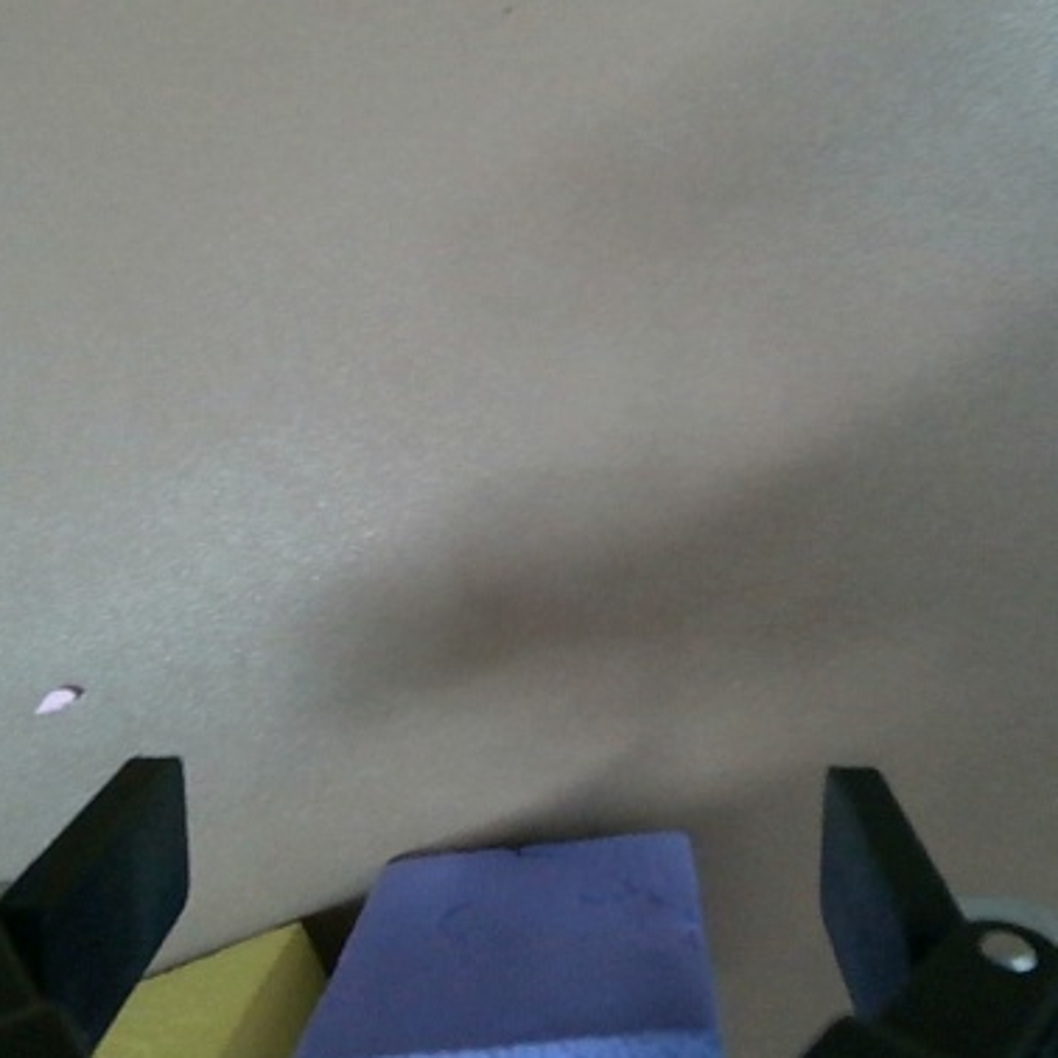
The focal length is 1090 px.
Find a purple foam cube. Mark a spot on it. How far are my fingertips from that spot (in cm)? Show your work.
Where the fingertips would meet: at (506, 822), depth ~ 16.4 cm
Purple foam cube: at (510, 958), depth ~ 16.9 cm
Forward = object depth - fingertip depth = 16.9 - 16.4 = 0.5 cm
Right of the fingertips ~ 0.0 cm
Down from the fingertips ~ 2.3 cm
Straight-line distance = sqrt(forward**2 + right**2 + down**2) = sqrt(0.5**2 + 0.0**2 + 2.3**2) = 2.4 cm
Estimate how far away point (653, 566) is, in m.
0.204
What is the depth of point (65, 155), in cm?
20.4
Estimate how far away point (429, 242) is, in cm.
20.2
